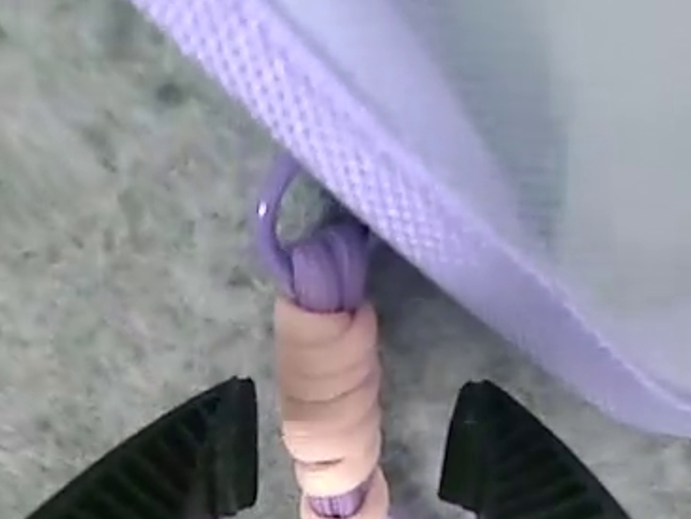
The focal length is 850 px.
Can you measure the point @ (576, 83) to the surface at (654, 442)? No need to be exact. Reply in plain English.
Best guess: 65 mm.
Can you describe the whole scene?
Two black ridged gripper fingers reach in from the bottom, one on each side of a peach-colored wrapped piece with a purple loop at its top. The loop meets the purple edging of a pale mesh item that fills the upper right. Everything is set against a mottled gray surface.
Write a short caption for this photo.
Gripper approaching a wrapped cord pull
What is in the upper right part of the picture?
It is a pale, see-through mesh item with a purple woven edge.
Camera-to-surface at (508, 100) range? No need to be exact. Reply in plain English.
It's roughly 116 mm from the lens.
